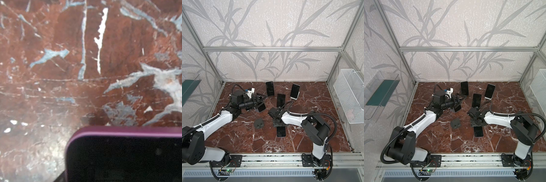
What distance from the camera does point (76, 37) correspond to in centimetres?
9.2

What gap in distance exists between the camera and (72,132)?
0.102 m

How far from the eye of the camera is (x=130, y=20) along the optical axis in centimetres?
8.3

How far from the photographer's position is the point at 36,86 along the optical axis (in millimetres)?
102

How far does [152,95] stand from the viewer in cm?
8.6

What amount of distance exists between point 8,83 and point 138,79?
71 mm

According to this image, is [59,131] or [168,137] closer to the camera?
[168,137]

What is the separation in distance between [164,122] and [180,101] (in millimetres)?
15

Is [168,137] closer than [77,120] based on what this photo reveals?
Yes

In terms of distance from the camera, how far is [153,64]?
8.4 centimetres

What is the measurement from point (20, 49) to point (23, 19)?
1.5 centimetres

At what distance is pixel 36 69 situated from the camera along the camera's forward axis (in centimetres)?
10.0

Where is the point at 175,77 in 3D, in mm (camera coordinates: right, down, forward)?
(45, -7, 81)

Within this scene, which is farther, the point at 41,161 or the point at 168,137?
the point at 41,161

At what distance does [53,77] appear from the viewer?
3.90 inches

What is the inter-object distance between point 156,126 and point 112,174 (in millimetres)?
33

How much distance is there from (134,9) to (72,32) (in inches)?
1.35

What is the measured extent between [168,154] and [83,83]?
0.056 meters

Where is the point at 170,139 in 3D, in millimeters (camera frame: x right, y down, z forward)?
(36, 21, 70)

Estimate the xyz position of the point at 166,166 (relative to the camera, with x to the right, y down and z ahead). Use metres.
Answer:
(0.036, 0.034, 0.073)

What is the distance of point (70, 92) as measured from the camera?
98 millimetres
